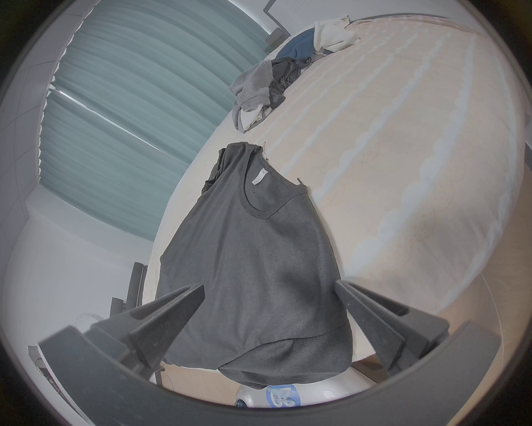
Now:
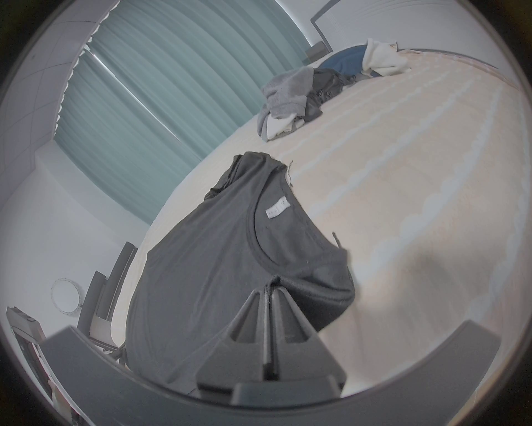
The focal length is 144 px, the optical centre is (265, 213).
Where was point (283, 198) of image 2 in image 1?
[262, 169]
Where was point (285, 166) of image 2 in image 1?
[261, 147]
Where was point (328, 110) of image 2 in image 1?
[289, 94]
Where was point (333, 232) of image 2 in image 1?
[297, 178]
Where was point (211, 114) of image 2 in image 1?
[187, 119]
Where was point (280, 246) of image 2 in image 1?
[265, 199]
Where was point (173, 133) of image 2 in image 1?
[155, 146]
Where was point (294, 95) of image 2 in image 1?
[258, 88]
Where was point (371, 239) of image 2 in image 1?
[322, 173]
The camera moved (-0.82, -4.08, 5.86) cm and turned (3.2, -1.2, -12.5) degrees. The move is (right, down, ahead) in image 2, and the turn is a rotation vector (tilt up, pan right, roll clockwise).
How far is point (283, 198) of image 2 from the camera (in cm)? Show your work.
Same point in image 1: (262, 169)
Lens distortion: small
With the camera's turn undone = (262, 169) rotated by (-3.2, 1.2, 12.5) degrees = (274, 178)
Parallax in y = 178 - 198 = -20 px
Pixels from centre = 178 - 213 = -35 px
Depth = (focal length * move down - pixels from centre * move ahead) / parallax = (144 * (-4.08) - (-35) * 5.86) / (-20) = (-587.52 - (-205.1)) / (-20) = -382.42 / (-20) = 19.1 cm
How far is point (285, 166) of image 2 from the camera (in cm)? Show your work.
Same point in image 1: (261, 147)
Lens distortion: small
With the camera's turn undone = (261, 147) rotated by (-3.2, 1.2, 12.5) degrees = (277, 157)
Parallax in y = 157 - 166 = -9 px, too small to triangulate
Depth by eye: about 22.8 cm
